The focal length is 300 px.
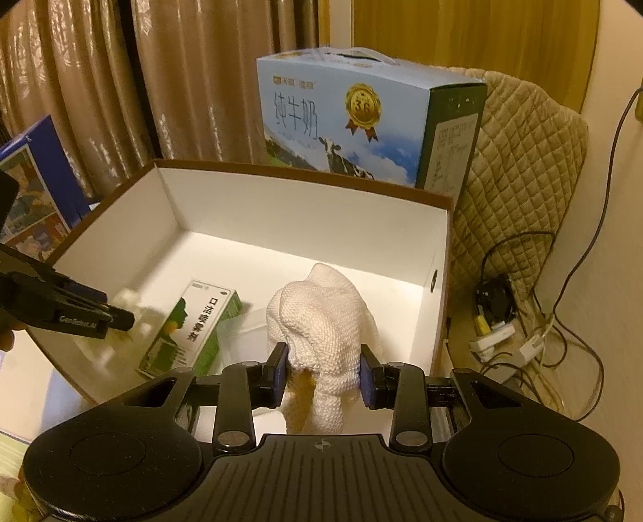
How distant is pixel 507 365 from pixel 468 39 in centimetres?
56.9

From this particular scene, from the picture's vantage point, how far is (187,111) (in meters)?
1.194

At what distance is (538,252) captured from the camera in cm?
57.8

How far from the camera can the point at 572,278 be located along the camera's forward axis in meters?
0.523

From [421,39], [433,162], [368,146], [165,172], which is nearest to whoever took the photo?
[433,162]

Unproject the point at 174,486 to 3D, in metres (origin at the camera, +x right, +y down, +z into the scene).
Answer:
(-0.026, 0.039, 0.038)

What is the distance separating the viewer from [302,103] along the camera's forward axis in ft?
1.095

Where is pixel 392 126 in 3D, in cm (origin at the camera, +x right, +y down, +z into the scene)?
(6.4, -12.4, 25.5)

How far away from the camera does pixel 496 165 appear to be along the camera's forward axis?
447mm

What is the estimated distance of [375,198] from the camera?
0.262 m

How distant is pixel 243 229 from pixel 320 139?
0.142 metres

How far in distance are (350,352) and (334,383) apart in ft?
0.047

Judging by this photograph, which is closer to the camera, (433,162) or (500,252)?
(433,162)

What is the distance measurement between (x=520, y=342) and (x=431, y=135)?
1.959 ft

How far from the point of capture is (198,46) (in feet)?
3.114

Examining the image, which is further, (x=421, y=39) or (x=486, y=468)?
(x=421, y=39)

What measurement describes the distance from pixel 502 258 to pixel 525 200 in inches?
5.96

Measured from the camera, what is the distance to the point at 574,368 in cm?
48.9

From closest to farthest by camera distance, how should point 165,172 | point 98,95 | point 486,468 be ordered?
point 486,468, point 165,172, point 98,95

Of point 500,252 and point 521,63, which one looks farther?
point 500,252

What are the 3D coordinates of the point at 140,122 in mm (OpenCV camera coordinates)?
(-847, -663, 1141)

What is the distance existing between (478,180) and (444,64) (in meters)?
0.206

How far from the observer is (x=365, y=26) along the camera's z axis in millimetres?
349
